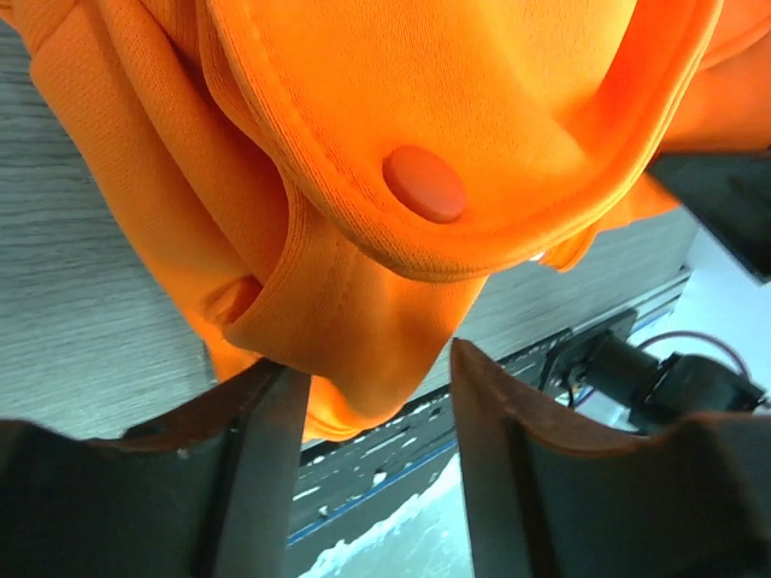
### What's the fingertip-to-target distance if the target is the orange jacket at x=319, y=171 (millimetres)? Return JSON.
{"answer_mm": 87}

